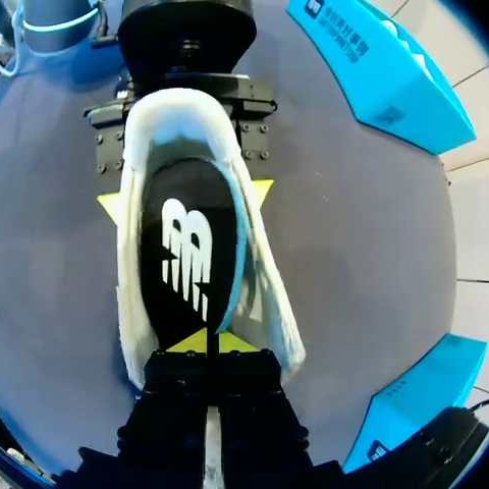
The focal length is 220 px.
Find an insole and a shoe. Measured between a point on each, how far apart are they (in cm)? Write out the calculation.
Insole: pixel (186, 250), depth ≈ 10.0 cm
Shoe: pixel (198, 269), depth ≈ 9.9 cm
Gap across the image ≈ 1.0 cm
Depth gap = 10.0 − 9.9 = 0.1 cm
Distance = √(gap across the image² + depth gap²) = √(1.0² + 0.1²) = 1.0 cm
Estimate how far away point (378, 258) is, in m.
0.204
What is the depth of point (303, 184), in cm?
19.4
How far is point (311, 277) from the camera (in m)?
0.193
